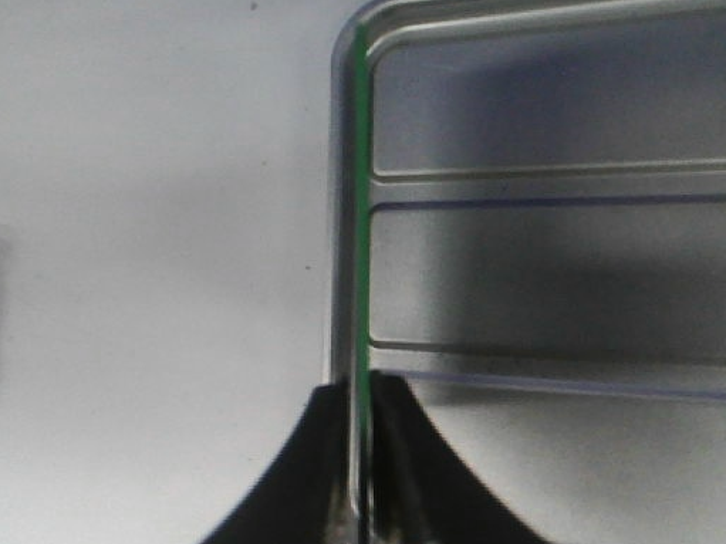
distance between point (320, 499) and point (686, 388) (cm)	11
point (286, 210) camera depth (cm)	20
measured distance point (286, 210) to point (571, 208) (cm)	8
point (145, 524)–point (637, 199) distance (cm)	16
depth to point (320, 499) (cm)	9
camera distance difference point (571, 208) vs point (334, 494) (cm)	7
point (145, 524) distance to camera (cm)	21
